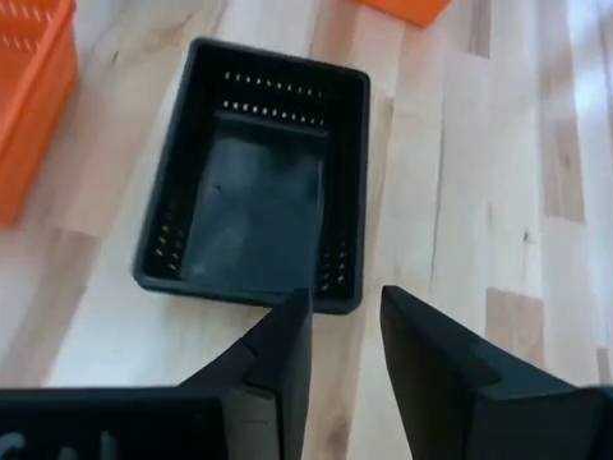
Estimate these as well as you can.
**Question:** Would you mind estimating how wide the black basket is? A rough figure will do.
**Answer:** 0.11 meters.

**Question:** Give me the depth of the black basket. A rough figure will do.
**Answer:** 0.27 meters.

